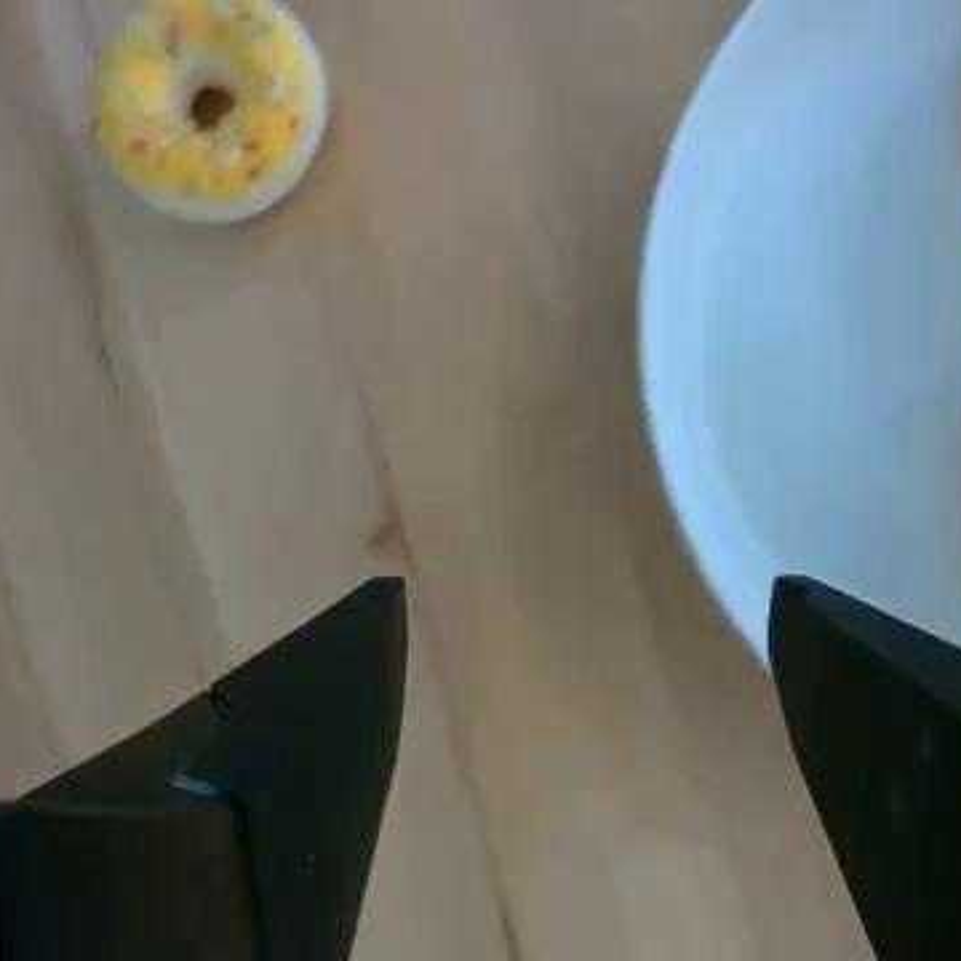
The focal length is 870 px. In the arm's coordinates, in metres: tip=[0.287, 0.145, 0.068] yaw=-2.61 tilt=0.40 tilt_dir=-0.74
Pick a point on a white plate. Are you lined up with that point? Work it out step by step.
White plate: at (823, 401)
Where the gripper would land: (618, 570)
Gap right in the image ≈ 0.042 m
Gap up in the image ≈ 0.036 m
Image right, in the arm's axes = (cos(yaw), sin(yaw)) = (cos(-2.61), sin(-2.61)) = (-0.862, -0.507)
Image up, in the arm's axes = (-sin(yaw), cos(yaw)) = (0.507, -0.862)
Move = gap right · image right + gap up · image up = 0.042 · (-0.862, -0.507) + 0.036 · (0.507, -0.862) = (-0.018, -0.052) m
Target = tip + move = (0.287, 0.145) + (-0.018, -0.052) = (0.269, 0.093) m
Length of the move = √((-0.018)² + (-0.052)²) = 0.055 m
Lined up (within 0.02 m)? 0.055 ≥ 0.02, so no
